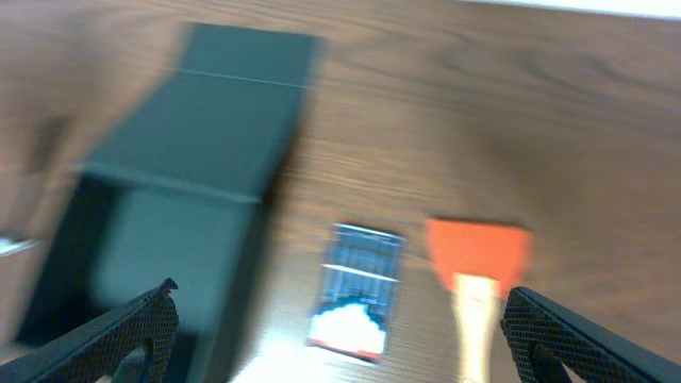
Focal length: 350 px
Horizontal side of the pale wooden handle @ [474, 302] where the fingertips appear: left
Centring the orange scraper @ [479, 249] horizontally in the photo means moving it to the left.
